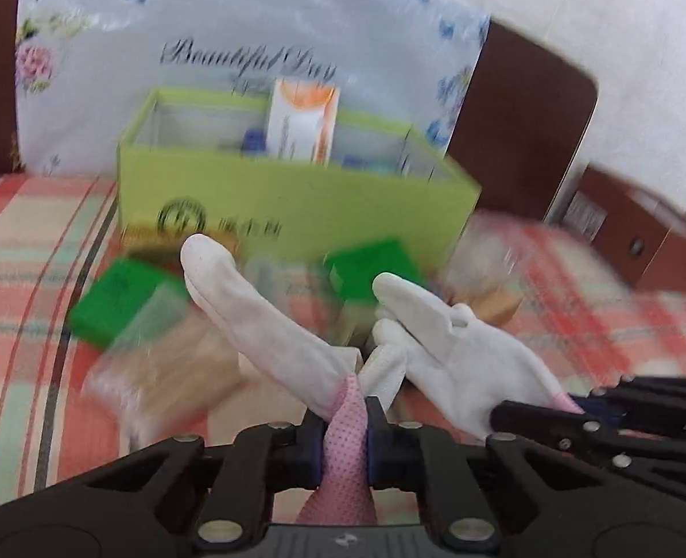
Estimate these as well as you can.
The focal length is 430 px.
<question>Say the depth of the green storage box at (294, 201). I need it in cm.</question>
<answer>30.0</answer>
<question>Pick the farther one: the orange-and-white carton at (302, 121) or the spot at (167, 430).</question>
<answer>orange-and-white carton at (302, 121)</answer>
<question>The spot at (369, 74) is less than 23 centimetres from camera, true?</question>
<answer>no</answer>
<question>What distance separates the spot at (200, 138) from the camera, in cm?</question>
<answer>39.4</answer>
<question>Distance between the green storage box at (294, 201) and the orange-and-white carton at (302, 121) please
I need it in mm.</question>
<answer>132</answer>
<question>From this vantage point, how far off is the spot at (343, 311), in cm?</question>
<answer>28.3</answer>
